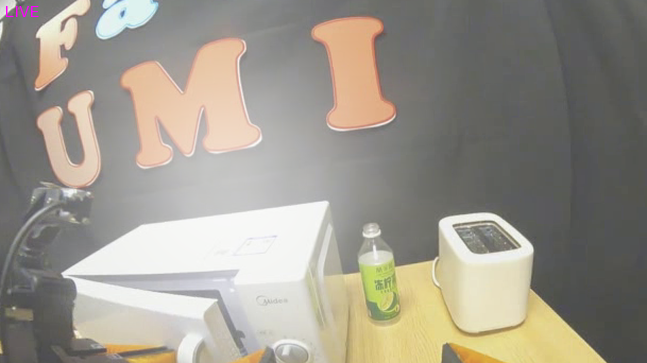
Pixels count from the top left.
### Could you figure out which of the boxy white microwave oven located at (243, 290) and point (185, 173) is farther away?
Point (185, 173).

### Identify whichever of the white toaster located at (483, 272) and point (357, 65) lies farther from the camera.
Point (357, 65).

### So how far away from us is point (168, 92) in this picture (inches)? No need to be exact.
31 in.

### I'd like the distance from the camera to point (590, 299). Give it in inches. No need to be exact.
26 in.

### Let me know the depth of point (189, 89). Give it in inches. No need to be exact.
30 in.

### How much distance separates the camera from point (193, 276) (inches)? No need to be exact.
14 in.

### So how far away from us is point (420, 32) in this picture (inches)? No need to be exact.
29 in.

